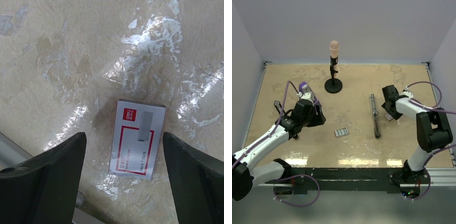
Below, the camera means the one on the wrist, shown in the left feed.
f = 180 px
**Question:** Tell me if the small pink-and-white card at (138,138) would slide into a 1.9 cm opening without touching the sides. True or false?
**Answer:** False

